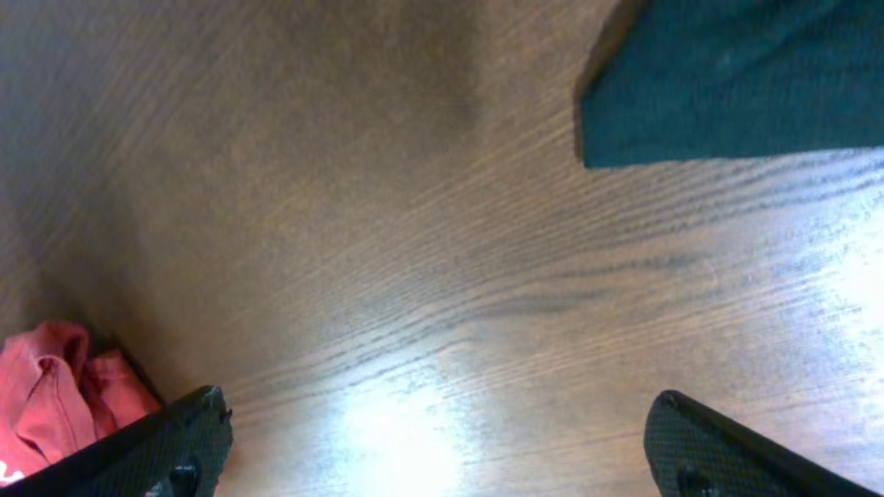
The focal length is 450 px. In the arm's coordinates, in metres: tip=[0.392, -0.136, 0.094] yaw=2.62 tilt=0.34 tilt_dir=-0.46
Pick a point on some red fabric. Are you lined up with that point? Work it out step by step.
Red fabric: pixel (72, 398)
Where the gripper would land: (523, 228)
Error right in the picture: about -0.277 m
Error up in the picture: about -0.146 m
Picture right, in the arm's axes = (cos(yaw), sin(yaw)) = (cos(2.62), sin(2.62)) = (-0.867, 0.498)
Picture up, in the arm's axes = (-sin(yaw), cos(yaw)) = (-0.498, -0.867)
Move = error right * picture right + error up * picture up = -0.277 * (-0.867, 0.498) + (-0.146) * (-0.498, -0.867) = (0.313, -0.011) m
Target = tip + move = (0.392, -0.136) + (0.313, -0.011) = (0.705, -0.147) m
Length of the move = sqrt(0.313^2 + (-0.011)^2) = 0.313 m
Lined up (within 0.02 m)? 0.313 >= 0.02, so no
